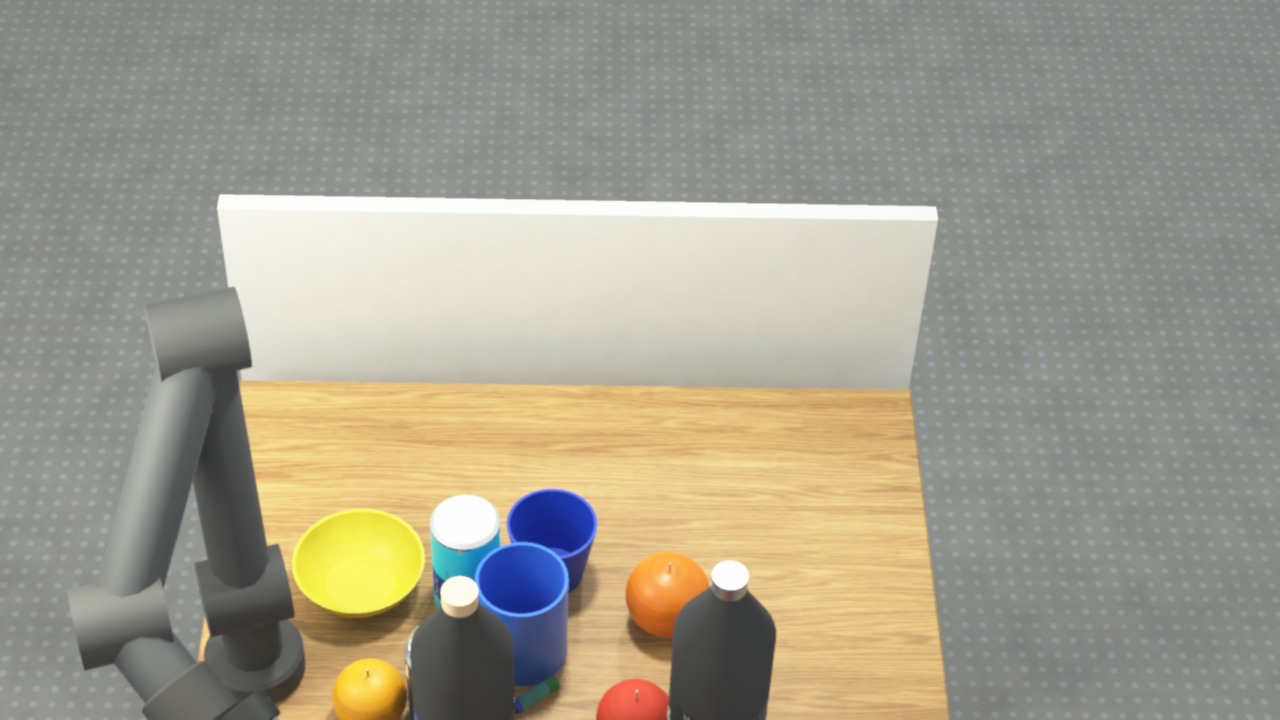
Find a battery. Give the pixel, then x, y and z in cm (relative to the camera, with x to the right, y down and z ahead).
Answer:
[536,694], at (-9.8, 31.6, 218.0)

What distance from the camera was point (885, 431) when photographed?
2.438m

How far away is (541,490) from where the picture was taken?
7.440 feet

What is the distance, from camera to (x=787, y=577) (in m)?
2.302

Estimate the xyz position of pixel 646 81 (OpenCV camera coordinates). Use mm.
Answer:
(12, -511, 4228)

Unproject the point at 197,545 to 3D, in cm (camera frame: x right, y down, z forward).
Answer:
(-66.5, 27.9, 346.3)

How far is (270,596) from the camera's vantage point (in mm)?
2086

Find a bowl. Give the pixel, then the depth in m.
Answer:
[358,562], 2.293 m

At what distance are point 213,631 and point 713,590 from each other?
0.482 metres

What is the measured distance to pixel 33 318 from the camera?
3772 mm

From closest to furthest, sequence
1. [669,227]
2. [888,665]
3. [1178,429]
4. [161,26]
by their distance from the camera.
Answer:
[888,665], [669,227], [1178,429], [161,26]

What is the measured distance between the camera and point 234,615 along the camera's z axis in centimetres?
208.2

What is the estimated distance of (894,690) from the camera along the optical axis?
2212mm

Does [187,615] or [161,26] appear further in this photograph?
[161,26]

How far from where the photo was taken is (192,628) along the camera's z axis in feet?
11.018

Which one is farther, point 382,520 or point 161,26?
point 161,26

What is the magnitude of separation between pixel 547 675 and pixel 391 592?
0.184 meters

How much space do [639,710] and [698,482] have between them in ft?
1.119

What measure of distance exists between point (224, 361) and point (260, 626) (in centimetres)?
29.8
